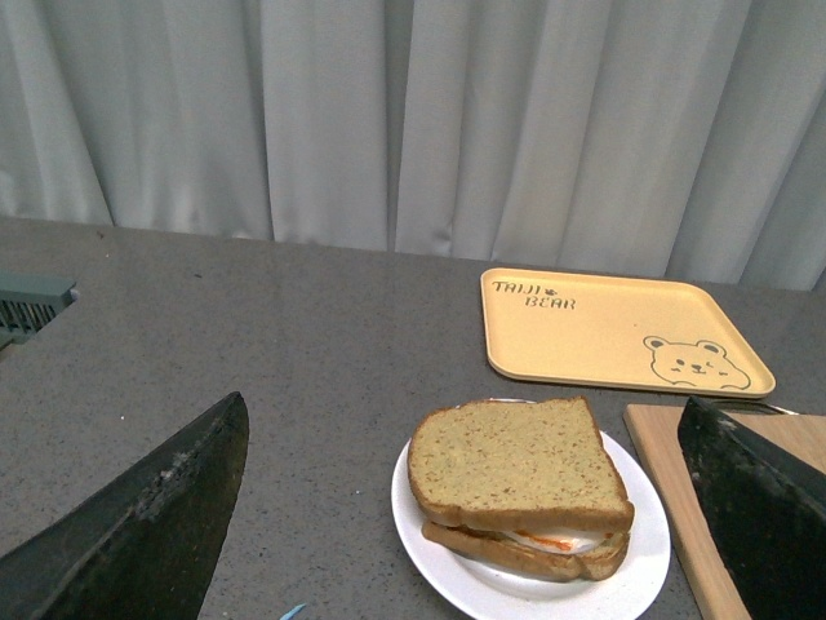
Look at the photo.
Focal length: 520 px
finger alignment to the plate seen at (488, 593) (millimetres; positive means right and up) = 39, -242
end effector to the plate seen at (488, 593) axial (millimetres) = 115
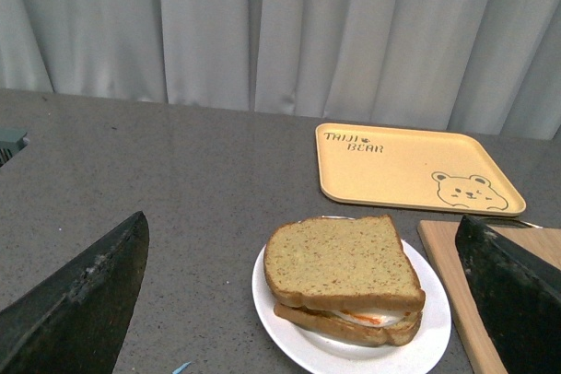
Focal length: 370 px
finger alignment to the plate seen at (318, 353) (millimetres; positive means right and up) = 38, -242
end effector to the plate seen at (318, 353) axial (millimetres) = 117
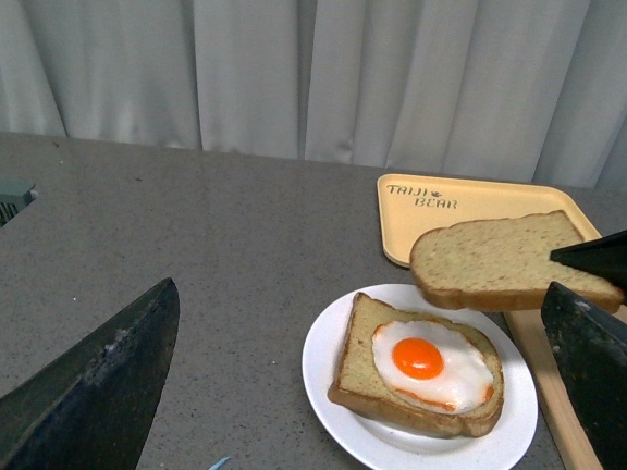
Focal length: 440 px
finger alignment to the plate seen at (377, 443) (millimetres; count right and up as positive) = 36, -240
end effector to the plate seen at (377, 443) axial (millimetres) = 117
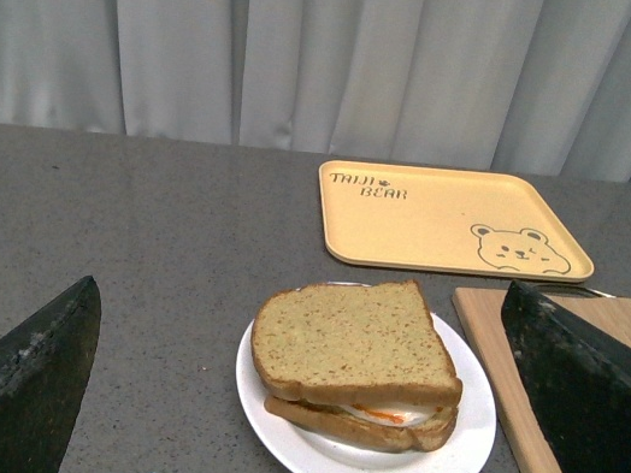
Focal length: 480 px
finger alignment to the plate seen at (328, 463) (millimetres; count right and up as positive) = 42, -243
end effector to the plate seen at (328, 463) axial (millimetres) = 115
